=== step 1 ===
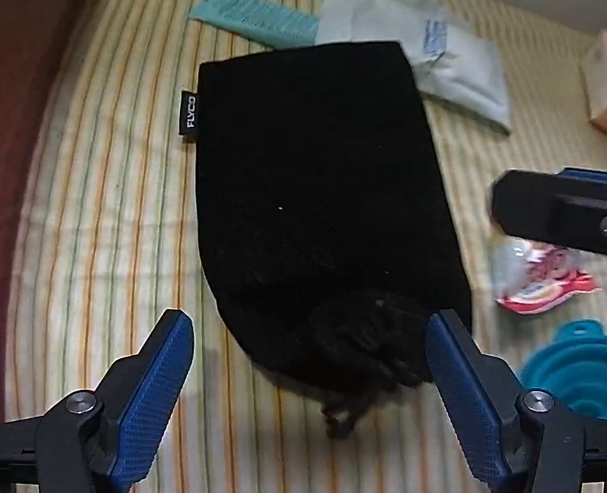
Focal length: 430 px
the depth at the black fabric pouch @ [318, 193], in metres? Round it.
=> 0.16 metres
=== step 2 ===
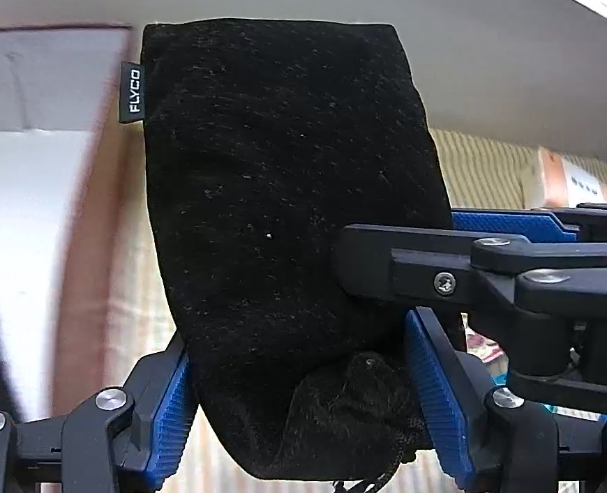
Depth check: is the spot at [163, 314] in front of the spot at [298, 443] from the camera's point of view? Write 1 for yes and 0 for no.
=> 0
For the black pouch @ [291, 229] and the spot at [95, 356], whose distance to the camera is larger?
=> The spot at [95, 356]
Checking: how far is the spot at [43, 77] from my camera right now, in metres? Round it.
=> 0.26 metres
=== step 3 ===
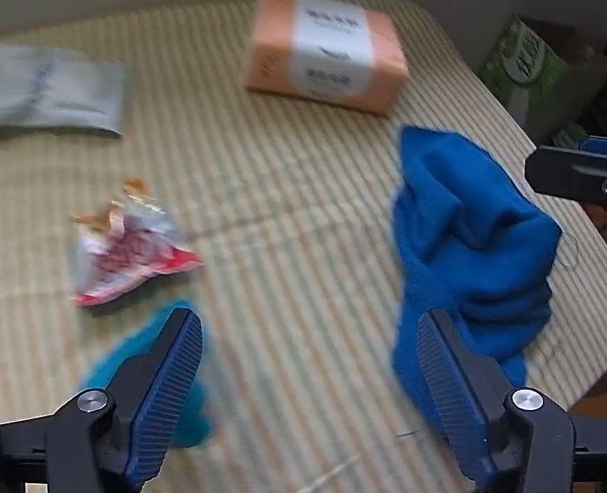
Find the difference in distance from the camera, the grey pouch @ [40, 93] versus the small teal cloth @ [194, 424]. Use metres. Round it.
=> 0.05 metres
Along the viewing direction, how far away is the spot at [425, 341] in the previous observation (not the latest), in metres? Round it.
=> 0.10 metres
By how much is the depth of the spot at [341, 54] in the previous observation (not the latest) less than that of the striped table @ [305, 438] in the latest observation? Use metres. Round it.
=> 0.04 metres
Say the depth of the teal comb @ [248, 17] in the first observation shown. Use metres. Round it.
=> 0.21 metres
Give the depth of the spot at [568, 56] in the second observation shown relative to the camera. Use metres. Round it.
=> 0.34 metres
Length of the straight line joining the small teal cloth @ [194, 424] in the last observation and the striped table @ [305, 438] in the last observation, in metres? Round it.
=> 0.05 metres
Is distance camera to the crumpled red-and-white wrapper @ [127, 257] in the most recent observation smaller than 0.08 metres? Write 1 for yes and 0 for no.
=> 0
